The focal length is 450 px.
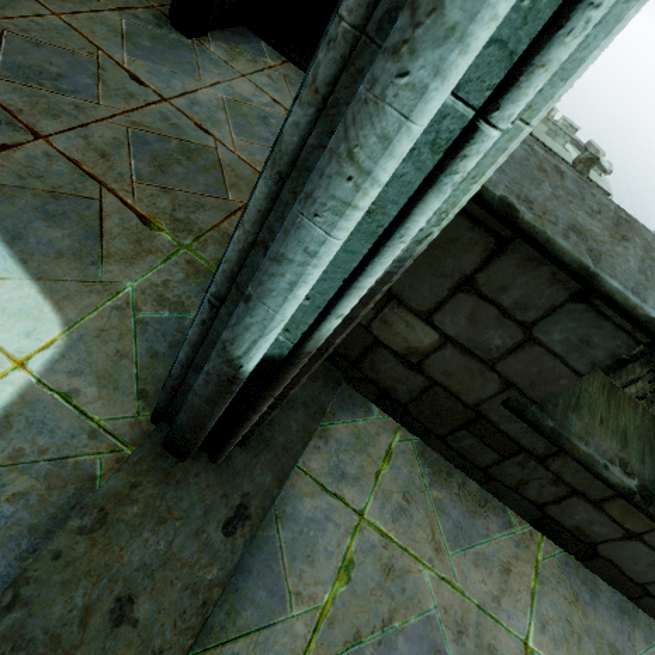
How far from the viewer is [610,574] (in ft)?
10.1

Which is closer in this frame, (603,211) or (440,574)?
(603,211)

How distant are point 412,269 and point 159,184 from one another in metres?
2.07

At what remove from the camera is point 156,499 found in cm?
215

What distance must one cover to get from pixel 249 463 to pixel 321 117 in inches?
74.0

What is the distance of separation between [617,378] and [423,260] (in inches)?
770

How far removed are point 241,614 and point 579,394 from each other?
7.09 feet

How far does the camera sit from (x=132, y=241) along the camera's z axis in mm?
2896

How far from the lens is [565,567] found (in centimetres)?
307

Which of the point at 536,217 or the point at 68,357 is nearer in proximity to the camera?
the point at 536,217

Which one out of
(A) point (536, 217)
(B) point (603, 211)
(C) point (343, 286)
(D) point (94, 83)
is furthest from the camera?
(D) point (94, 83)

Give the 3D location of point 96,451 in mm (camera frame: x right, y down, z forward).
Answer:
(-1063, 559, 2195)

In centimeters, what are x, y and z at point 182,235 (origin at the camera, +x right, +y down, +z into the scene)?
(-100, -65, 310)

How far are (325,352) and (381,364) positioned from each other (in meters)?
1.15

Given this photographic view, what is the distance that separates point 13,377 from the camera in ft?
7.21

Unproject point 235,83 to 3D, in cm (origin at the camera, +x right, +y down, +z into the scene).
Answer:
(-95, -255, 449)

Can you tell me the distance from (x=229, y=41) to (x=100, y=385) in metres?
4.42

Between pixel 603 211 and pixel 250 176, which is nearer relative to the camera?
pixel 603 211

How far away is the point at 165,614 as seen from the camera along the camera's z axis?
1.96m

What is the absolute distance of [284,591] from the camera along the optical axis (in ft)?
7.37

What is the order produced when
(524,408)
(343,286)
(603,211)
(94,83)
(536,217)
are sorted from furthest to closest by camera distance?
1. (94,83)
2. (524,408)
3. (603,211)
4. (536,217)
5. (343,286)

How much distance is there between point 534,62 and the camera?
2.50ft

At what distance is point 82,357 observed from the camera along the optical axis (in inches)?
93.8
